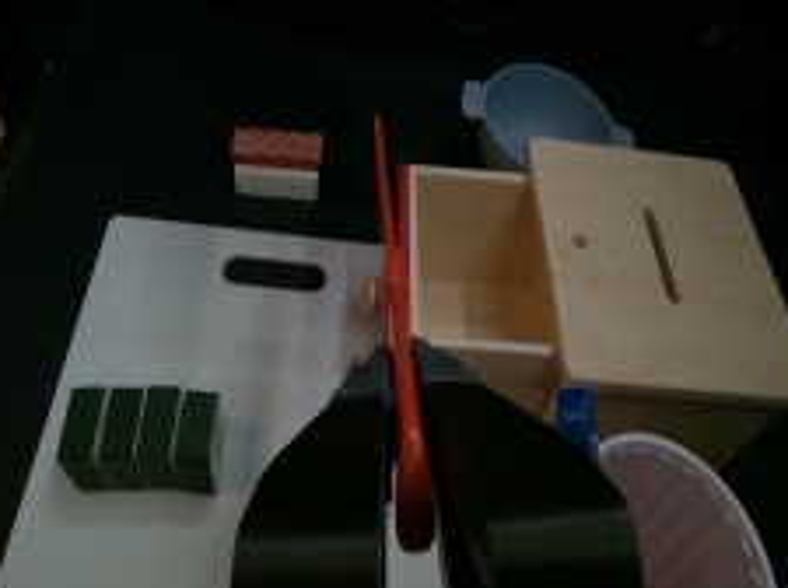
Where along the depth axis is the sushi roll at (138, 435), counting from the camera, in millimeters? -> approx. 316 mm
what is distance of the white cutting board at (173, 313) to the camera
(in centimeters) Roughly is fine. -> approx. 40 cm
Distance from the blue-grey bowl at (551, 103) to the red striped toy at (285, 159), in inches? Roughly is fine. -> approx. 10 in
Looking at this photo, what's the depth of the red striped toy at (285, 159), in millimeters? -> approx. 450 mm
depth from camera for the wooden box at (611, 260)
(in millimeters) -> approx. 312 mm
